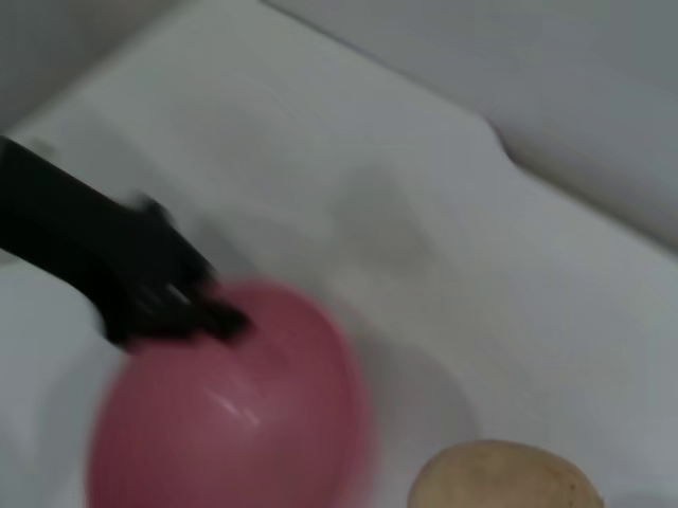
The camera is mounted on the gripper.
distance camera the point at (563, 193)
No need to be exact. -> 0.49 m
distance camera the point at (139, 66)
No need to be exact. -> 0.69 m
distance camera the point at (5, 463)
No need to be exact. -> 0.47 m
